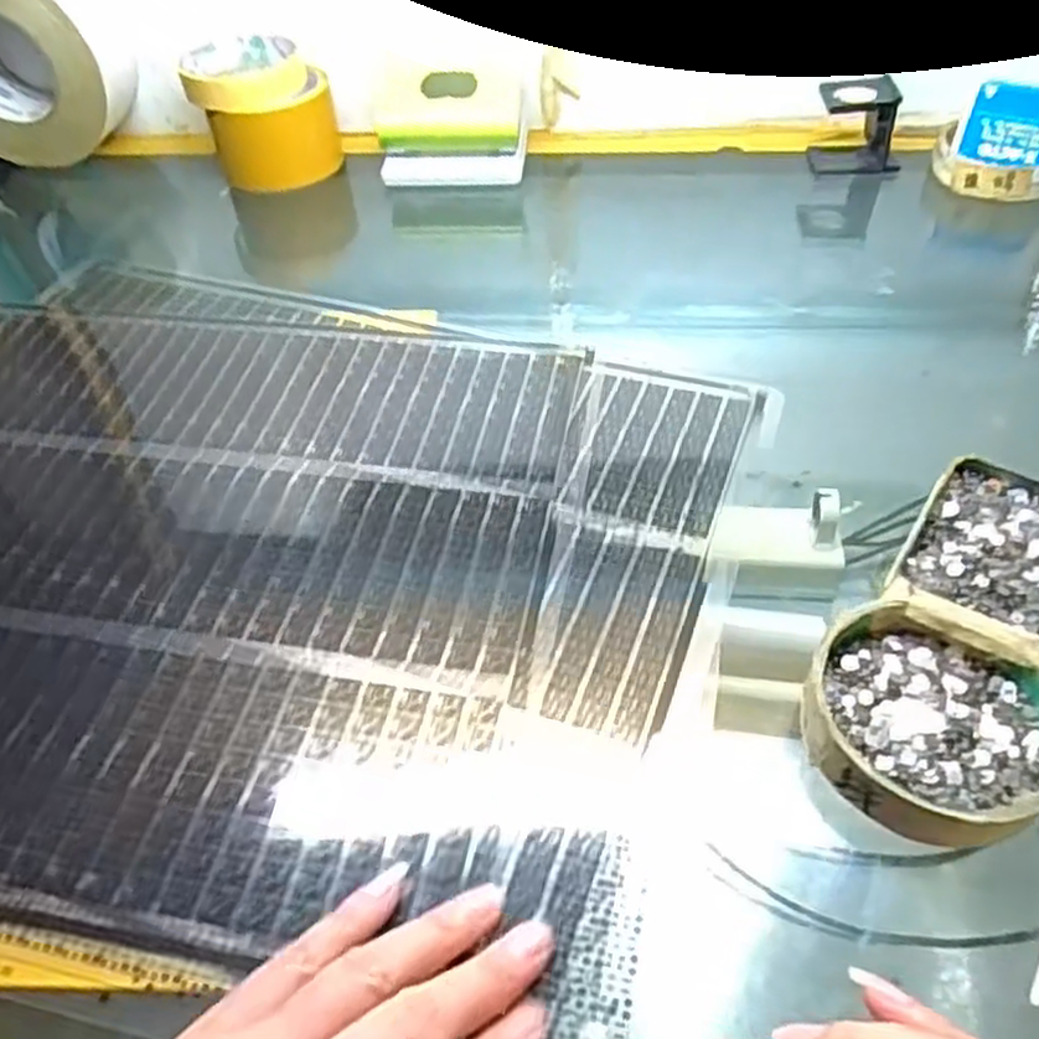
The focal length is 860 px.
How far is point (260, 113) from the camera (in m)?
0.575
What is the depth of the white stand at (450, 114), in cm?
59.1
